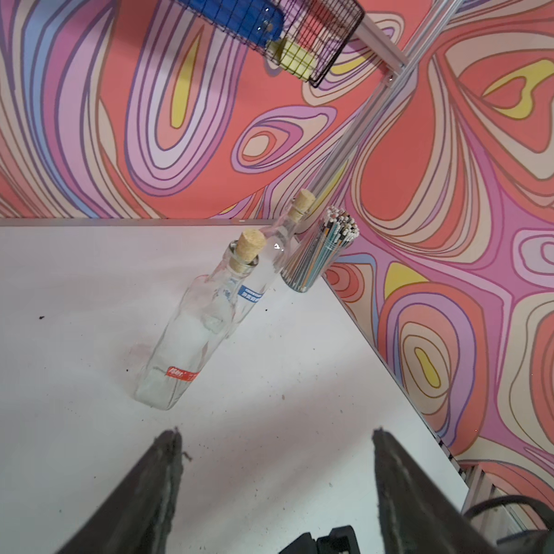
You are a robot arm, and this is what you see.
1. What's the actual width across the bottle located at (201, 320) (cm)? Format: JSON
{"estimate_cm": 5.5}
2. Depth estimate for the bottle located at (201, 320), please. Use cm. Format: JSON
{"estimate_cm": 30.1}
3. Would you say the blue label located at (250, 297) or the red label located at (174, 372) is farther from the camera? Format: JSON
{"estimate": "blue label"}
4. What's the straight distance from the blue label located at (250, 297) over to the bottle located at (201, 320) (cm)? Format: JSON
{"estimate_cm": 16.4}
